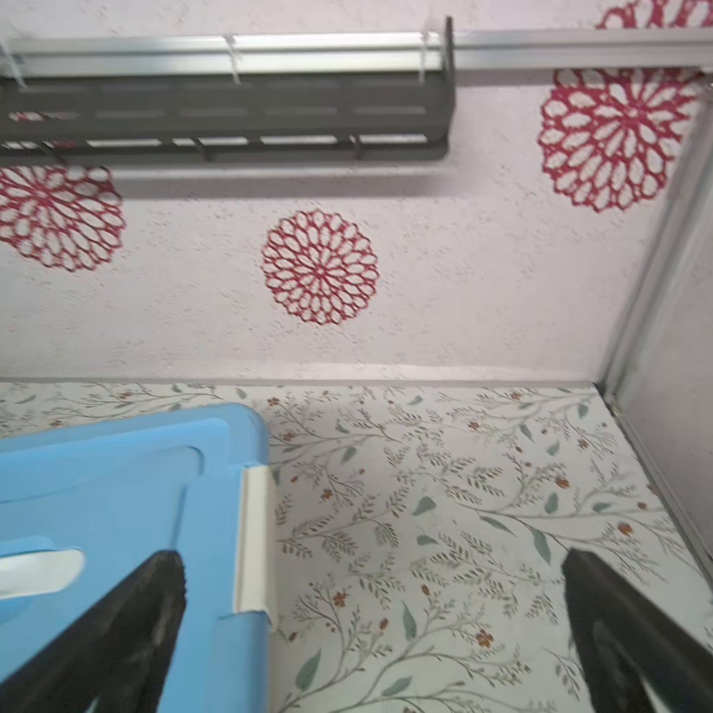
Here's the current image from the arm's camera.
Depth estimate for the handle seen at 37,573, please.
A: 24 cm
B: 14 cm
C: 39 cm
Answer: A: 24 cm
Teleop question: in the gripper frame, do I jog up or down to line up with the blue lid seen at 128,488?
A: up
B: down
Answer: B: down
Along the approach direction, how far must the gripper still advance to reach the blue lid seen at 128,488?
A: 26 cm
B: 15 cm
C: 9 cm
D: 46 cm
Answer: B: 15 cm
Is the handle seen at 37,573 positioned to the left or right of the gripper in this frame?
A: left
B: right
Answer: A: left
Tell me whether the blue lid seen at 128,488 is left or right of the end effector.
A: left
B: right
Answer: A: left
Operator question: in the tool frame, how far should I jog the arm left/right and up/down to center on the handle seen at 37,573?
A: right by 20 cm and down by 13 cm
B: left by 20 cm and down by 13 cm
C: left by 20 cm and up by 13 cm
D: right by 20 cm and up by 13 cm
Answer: B: left by 20 cm and down by 13 cm
